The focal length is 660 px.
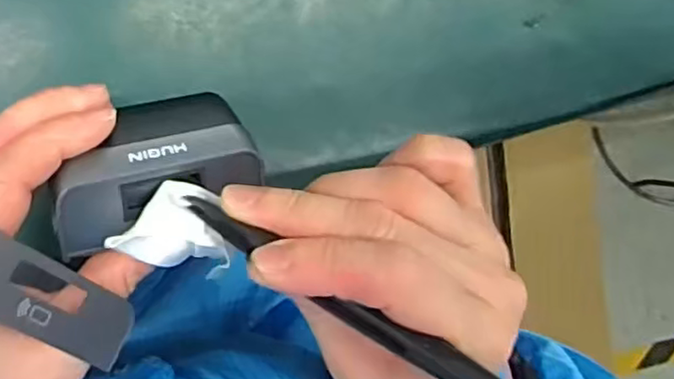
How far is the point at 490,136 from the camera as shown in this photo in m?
0.37

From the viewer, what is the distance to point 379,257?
7.43 inches

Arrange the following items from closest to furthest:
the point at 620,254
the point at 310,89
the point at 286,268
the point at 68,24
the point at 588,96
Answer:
the point at 286,268
the point at 68,24
the point at 310,89
the point at 588,96
the point at 620,254

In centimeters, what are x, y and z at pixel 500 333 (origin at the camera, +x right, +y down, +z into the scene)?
(4.4, 4.1, 21.0)

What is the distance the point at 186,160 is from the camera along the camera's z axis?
21.9 centimetres

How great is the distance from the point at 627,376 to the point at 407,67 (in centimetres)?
125.2

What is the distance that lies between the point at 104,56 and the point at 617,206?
1188 millimetres

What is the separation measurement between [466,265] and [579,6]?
218mm

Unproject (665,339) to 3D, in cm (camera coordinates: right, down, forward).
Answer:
(56.2, 26.4, 138.7)

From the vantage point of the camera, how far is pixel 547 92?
0.38 metres

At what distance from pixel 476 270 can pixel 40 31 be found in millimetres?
208

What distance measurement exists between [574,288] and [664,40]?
1.942 feet

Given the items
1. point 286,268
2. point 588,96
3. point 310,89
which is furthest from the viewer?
point 588,96

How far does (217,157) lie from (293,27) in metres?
0.12

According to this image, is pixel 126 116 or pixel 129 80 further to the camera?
pixel 129 80

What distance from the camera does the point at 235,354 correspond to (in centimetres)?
32.1

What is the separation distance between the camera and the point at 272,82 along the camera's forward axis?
320 mm

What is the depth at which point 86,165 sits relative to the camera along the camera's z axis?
0.20m

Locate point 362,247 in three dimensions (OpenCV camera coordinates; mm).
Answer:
(5, 16, 191)

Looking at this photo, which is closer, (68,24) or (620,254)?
(68,24)

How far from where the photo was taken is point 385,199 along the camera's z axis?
0.689 ft

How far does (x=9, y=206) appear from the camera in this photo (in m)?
0.18

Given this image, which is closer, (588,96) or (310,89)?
(310,89)
